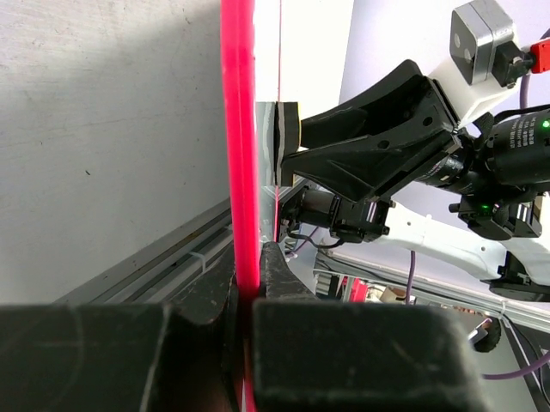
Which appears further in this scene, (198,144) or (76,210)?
(198,144)

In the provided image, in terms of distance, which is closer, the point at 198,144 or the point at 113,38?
the point at 113,38

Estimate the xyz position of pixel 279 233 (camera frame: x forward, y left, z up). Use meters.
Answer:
(0.519, -0.017, -0.036)

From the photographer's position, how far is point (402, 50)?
0.699m

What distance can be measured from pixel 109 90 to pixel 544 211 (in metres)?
0.434

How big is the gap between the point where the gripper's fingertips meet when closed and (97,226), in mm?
109

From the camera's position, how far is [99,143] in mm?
188

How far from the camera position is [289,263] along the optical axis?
644 mm

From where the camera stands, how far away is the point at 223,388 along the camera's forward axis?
0.235 feet

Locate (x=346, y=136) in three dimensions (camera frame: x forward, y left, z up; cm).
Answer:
(30.3, -7.0, 6.5)

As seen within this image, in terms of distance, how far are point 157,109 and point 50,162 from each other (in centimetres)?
8.2

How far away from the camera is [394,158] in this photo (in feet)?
0.863

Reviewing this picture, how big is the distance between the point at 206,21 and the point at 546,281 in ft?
1.766

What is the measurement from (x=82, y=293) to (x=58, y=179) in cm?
7.3

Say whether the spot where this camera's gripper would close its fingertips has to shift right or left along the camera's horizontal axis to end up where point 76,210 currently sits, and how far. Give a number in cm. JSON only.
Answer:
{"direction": "left", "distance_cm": 10.0}

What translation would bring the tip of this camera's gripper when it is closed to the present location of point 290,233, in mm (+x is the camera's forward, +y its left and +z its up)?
(435, -44, -26)

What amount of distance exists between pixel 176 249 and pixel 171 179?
0.075 m

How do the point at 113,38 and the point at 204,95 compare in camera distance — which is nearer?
the point at 113,38

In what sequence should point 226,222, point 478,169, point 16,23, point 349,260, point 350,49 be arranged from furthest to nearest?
point 349,260 → point 350,49 → point 226,222 → point 478,169 → point 16,23

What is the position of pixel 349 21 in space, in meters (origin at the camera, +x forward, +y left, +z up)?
(0.664, -0.160, 0.372)

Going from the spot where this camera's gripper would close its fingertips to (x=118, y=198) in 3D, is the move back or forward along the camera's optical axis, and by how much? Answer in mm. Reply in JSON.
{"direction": "forward", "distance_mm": 61}

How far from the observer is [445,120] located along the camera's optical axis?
0.236 metres

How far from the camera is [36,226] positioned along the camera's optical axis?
16.4 centimetres

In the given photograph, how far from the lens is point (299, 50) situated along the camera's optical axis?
0.442 meters

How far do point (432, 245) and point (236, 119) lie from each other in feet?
1.734

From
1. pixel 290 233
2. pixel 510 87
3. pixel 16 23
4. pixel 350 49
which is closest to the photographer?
pixel 16 23

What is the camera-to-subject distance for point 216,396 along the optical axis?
71 millimetres
